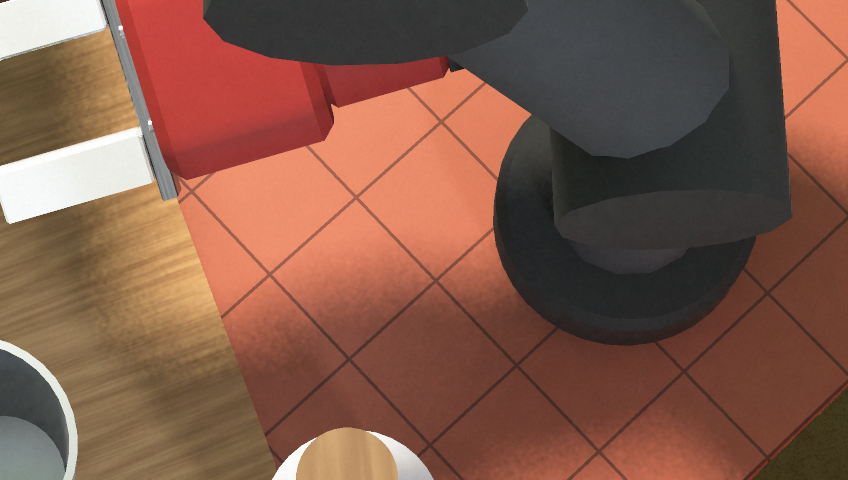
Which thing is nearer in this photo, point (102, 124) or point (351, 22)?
point (351, 22)

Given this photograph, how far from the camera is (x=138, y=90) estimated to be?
825mm

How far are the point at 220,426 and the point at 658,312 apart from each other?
6.98 inches

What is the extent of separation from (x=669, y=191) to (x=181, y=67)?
0.177 m

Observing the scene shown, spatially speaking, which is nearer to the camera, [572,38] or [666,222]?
[572,38]

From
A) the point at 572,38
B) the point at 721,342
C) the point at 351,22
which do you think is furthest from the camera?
the point at 721,342

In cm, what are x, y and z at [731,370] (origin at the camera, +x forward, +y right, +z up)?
(93.5, 12.2, -5.2)

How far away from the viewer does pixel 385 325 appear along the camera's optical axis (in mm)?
938

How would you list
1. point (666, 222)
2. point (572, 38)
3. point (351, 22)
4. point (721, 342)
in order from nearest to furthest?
point (351, 22) → point (572, 38) → point (666, 222) → point (721, 342)

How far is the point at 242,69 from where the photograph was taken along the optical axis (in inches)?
31.73

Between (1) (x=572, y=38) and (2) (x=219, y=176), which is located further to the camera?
(2) (x=219, y=176)

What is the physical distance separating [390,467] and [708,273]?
9.99 inches

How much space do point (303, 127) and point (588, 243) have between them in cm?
10.6

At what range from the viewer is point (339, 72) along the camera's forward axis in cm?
80.8

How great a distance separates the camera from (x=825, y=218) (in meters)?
0.951

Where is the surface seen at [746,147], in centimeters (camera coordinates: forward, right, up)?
(75.2, 10.3, 3.0)

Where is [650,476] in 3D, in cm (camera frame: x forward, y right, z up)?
(92.4, 8.9, -9.3)

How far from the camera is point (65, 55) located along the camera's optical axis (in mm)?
963

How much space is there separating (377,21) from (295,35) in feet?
0.073

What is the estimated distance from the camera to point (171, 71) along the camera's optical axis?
31.70 inches

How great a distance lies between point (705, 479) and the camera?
924 millimetres

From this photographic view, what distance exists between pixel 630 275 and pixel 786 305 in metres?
0.075

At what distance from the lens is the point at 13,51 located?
816 mm
